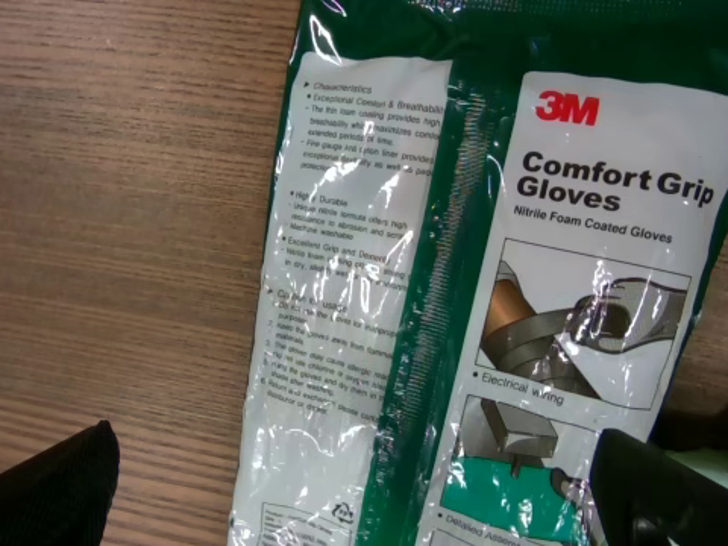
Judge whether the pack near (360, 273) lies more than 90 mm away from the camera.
yes

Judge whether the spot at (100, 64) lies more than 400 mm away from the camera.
no

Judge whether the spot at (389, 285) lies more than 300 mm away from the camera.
no

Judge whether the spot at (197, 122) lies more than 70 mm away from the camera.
yes

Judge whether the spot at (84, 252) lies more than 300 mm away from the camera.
no

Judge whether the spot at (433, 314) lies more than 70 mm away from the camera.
yes

